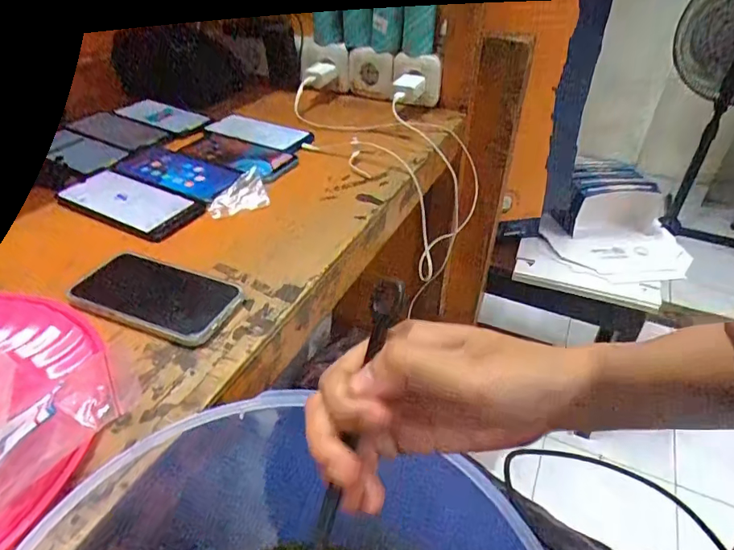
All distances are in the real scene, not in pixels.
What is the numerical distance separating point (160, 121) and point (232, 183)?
25.9 cm

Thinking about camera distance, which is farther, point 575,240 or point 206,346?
point 575,240

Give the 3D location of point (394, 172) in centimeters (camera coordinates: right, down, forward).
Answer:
(3.6, -13.5, 63.2)

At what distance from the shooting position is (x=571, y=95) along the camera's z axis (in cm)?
72.5

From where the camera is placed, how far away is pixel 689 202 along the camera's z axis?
1728mm

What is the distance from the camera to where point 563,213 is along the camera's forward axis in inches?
39.22

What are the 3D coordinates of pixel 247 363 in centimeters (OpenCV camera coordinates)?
(-9.6, 7.1, 38.6)

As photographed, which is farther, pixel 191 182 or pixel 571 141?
pixel 571 141

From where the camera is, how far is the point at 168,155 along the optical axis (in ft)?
2.08

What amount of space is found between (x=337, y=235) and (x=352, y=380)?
1.120 ft

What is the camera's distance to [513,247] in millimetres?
1051

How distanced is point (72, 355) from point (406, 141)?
0.50 m

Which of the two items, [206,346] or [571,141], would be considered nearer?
[206,346]

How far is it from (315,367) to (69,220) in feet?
2.25

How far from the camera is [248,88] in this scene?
90.0 centimetres

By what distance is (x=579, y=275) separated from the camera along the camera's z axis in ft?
3.23

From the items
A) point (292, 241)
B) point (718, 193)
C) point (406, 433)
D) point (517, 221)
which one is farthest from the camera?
point (718, 193)

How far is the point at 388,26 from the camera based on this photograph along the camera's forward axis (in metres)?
0.81

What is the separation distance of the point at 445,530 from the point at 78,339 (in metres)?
0.33

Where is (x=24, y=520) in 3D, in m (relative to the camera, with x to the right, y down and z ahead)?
(-0.196, 0.141, 0.276)

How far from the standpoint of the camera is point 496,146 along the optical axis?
0.86m

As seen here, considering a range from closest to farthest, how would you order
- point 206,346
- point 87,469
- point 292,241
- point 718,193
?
point 87,469 < point 206,346 < point 292,241 < point 718,193

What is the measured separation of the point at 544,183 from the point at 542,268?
182mm
